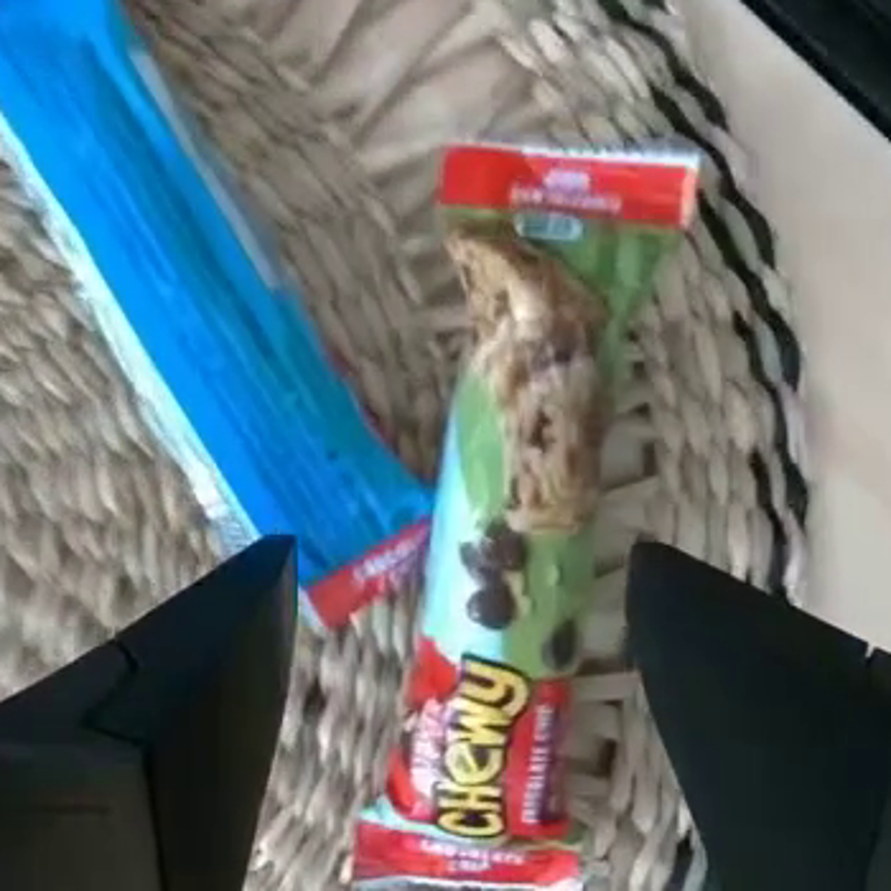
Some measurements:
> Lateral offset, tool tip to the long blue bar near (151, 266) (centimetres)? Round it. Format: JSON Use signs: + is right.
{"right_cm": -5}
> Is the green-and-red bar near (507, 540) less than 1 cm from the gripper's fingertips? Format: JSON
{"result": false}
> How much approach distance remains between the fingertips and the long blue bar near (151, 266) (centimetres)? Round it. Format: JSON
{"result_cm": 4}
